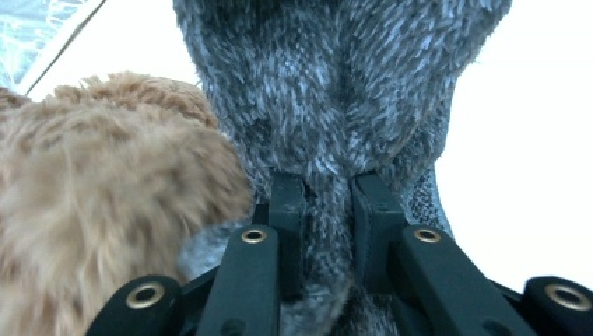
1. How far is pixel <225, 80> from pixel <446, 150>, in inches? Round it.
About 7 inches.
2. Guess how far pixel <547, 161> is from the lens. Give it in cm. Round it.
About 20 centimeters.
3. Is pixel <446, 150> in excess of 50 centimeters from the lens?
No.
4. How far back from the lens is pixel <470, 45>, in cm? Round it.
About 8 centimeters.
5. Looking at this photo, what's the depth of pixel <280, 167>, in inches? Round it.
About 4 inches.
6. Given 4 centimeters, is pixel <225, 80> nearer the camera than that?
No.
